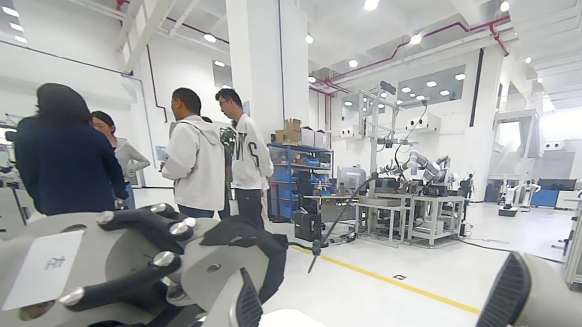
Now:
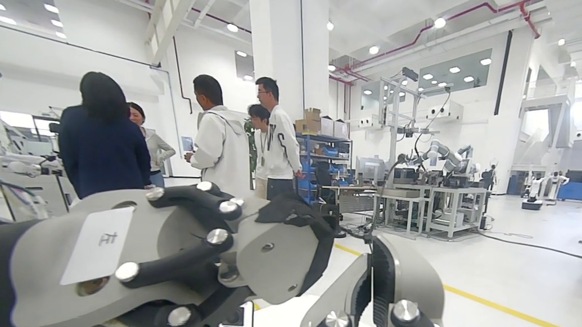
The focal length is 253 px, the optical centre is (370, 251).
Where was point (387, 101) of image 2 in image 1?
[367, 113]
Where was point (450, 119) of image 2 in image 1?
[428, 130]
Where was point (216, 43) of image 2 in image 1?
[193, 52]
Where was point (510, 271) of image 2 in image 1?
[489, 276]
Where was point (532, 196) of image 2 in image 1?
[508, 203]
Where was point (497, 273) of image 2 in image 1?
[476, 278]
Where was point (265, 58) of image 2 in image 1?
[244, 68]
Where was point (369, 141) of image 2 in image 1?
[351, 151]
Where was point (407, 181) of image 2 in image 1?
[388, 190]
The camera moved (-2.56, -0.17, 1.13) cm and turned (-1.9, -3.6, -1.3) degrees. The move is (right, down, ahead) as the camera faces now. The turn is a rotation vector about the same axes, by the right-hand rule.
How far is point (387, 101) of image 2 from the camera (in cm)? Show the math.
In image 1: (367, 113)
Lens distortion: small
With the camera's turn undone = (367, 113) rotated by (1.9, 3.6, 1.3) degrees = (386, 102)
Shift in x = 386 - 387 = -1 px, too small to triangulate
Depth by eye ≈ 410.2 cm
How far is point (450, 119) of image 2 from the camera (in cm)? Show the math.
In image 1: (428, 130)
Lens distortion: small
With the camera's turn undone = (428, 130) rotated by (1.9, 3.6, 1.3) degrees = (449, 119)
Shift in x = 449 - 450 = -1 px, too small to triangulate
Depth by eye ≈ 690.5 cm
